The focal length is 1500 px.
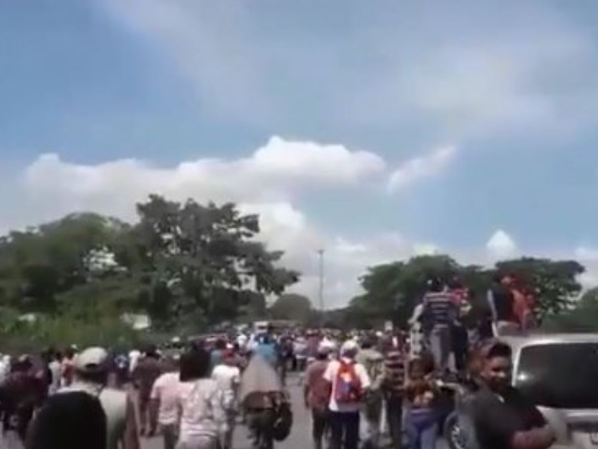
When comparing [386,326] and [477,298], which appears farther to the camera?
[386,326]

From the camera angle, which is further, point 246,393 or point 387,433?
point 387,433

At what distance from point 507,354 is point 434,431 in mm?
9300

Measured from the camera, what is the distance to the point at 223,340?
104 feet

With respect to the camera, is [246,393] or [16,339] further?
[16,339]

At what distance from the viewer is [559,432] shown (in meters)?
11.9

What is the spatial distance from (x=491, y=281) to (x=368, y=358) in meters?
3.67

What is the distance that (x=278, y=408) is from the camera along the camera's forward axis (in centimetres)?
1764

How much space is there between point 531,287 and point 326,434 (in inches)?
305

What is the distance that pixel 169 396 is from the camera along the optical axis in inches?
570

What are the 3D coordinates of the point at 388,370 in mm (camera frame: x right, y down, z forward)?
(1234, 2002, 20607)

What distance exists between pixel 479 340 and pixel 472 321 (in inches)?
79.1

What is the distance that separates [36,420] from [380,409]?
14527 millimetres

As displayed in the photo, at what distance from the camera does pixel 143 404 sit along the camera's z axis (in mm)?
23602

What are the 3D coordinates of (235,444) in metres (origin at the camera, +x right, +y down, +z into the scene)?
(-0.90, 3.15, 21.40)

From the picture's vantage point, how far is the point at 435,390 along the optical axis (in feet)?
56.4

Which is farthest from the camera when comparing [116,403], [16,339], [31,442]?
[16,339]

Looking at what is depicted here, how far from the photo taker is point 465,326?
67.3 ft

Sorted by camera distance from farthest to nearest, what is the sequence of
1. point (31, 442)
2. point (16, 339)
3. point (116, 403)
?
point (16, 339) → point (116, 403) → point (31, 442)

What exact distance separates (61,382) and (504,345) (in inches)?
623

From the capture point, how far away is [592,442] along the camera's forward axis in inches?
472

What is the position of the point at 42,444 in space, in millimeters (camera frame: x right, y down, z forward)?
(-1087, 930, 6341)

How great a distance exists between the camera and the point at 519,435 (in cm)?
761
